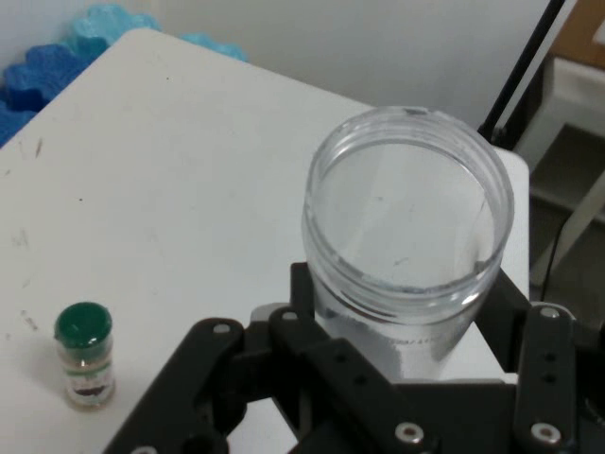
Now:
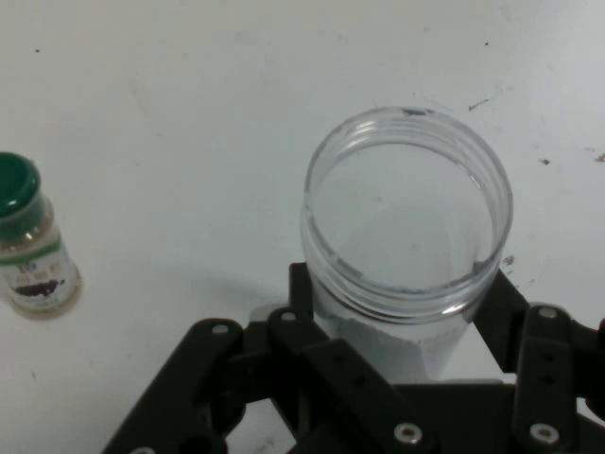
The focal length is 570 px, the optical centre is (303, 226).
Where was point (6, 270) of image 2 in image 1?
[76, 378]
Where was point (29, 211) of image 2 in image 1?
[102, 344]
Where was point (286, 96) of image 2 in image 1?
[264, 246]
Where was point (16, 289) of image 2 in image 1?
[77, 391]
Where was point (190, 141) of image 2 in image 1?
[194, 278]
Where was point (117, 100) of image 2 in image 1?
[141, 244]
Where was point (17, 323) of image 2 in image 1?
[69, 414]
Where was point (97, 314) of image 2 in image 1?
[125, 409]
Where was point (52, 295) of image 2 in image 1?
[99, 395]
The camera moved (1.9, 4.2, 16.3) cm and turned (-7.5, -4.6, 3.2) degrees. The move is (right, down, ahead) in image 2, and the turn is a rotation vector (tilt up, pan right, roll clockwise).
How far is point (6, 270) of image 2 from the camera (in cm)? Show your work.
Match in image 1: (76, 378)
Lens distortion: small
Without the rotation = (76, 378) rotated by (7.5, 4.6, -3.2) degrees = (139, 308)
Parallax in x = 139 - 6 = 133 px
Pixels from centre = 139 - 303 = -164 px
Depth = (focal length × move right - pixels from centre × move ahead) / parallax = (570 × 1.9 - (-164) × 16.3) / 133 = (1083 - (-2673.2)) / 133 = 3756.2 / 133 = 28.2 cm
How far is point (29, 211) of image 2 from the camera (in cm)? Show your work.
Match in image 1: (102, 344)
Lens distortion: small
Without the rotation = (102, 344) rotated by (7.5, 4.6, -3.2) degrees = (160, 275)
Parallax in x = 160 - 29 = 131 px
Pixels from centre = 160 - 303 = -143 px
Depth = (focal length × move right - pixels from centre × move ahead) / parallax = (570 × 1.9 - (-143) × 16.3) / 131 = (1083 - (-2330.9)) / 131 = 3413.9 / 131 = 26.1 cm
